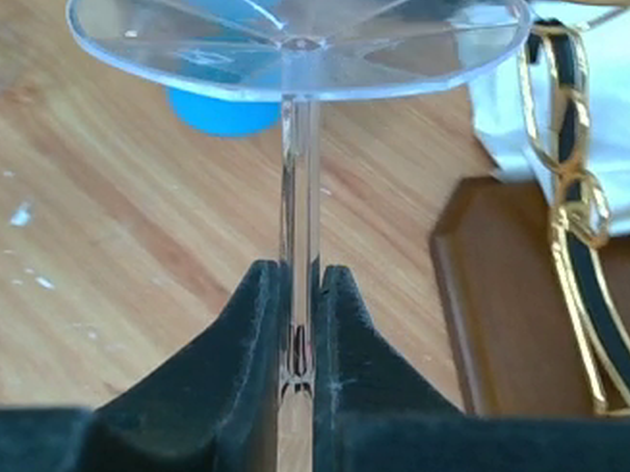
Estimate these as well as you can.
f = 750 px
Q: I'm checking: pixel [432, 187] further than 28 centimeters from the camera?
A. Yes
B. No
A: A
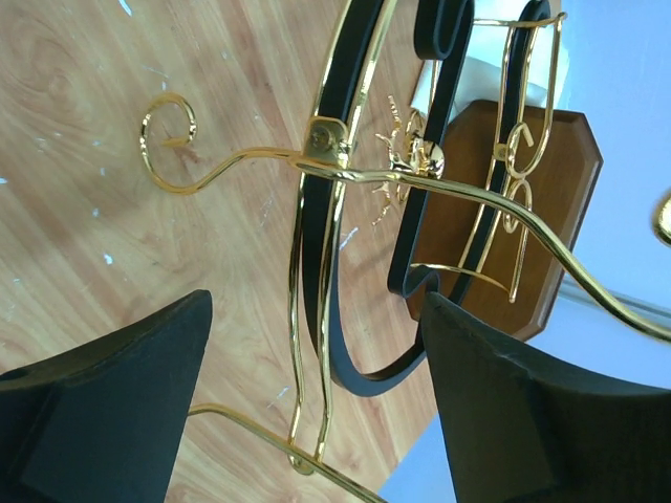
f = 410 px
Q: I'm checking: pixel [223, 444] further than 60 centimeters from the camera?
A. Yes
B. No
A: B
